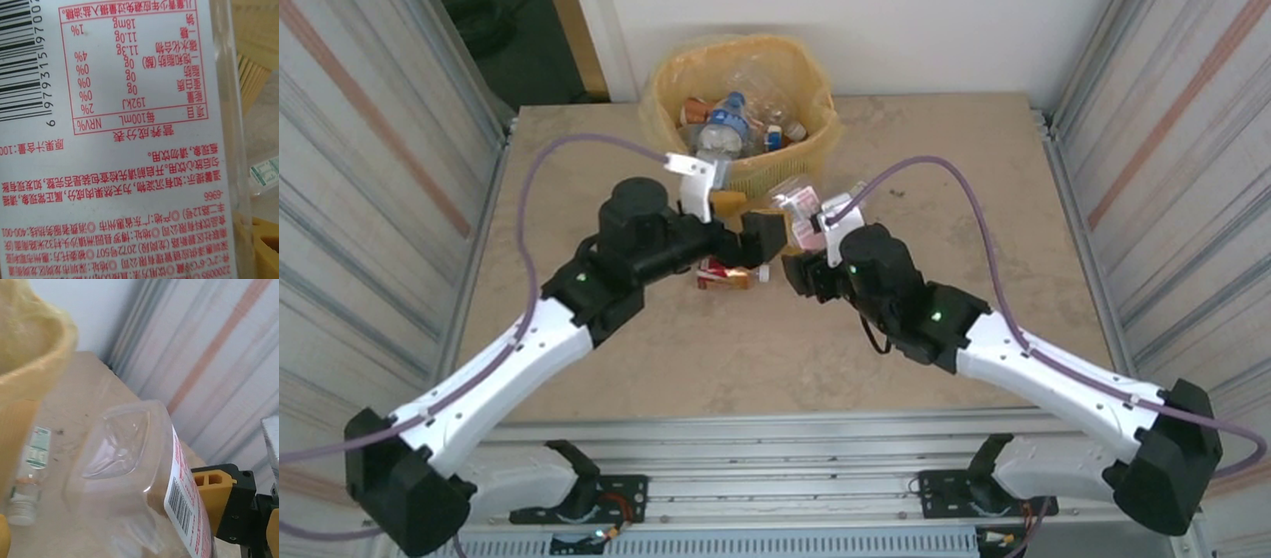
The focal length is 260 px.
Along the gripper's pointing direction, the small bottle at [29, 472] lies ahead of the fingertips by 25.4 cm.
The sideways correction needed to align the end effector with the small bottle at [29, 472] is 16.0 cm left.
